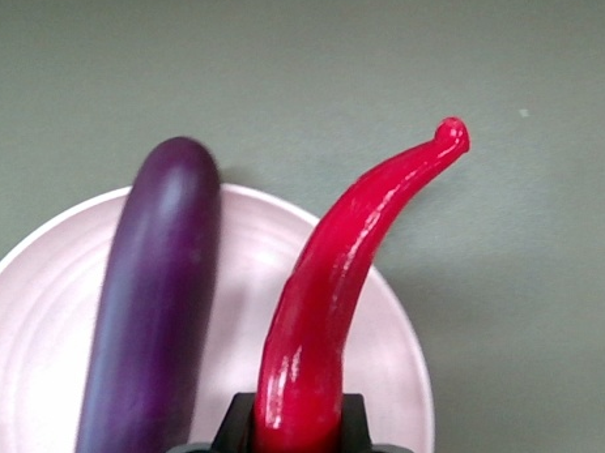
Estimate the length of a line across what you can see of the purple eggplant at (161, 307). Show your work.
Physical size ≈ 3.8 cm
Edges: (101, 297), (208, 316)
Size in the image = √((208 - 101)² + (316 - 297)²) = 109 px
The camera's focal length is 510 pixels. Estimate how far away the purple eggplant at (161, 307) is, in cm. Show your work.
Distance from the camera = focal length · physical size / size in the image = 510 · 3.8 / 109 = 17.8 cm
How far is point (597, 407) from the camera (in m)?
0.22
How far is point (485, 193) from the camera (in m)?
0.23
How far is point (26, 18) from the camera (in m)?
0.23
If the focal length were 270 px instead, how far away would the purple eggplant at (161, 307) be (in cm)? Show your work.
Distance from the camera = focal length · physical size / size in the image = 270 · 3.8 / 109 = 9.4 cm
